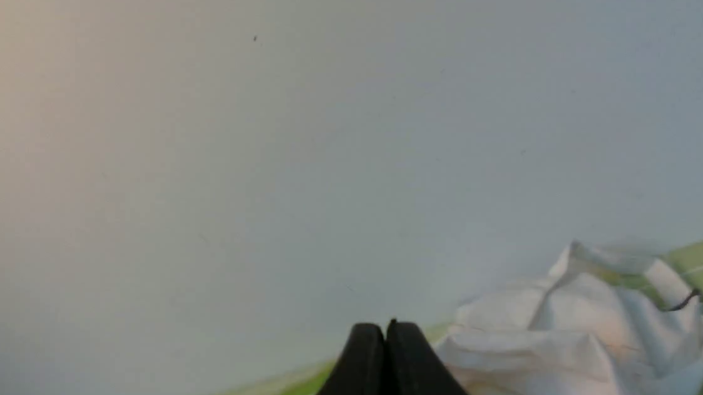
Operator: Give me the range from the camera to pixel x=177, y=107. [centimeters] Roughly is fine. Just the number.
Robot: 58
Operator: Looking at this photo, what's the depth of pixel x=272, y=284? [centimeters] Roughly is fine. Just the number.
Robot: 69
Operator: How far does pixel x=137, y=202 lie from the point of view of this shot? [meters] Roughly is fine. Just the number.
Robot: 0.65
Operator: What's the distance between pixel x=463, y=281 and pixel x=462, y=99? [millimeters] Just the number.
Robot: 222
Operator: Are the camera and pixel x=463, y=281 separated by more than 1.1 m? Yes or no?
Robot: No
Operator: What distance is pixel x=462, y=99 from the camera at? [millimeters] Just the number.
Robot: 537
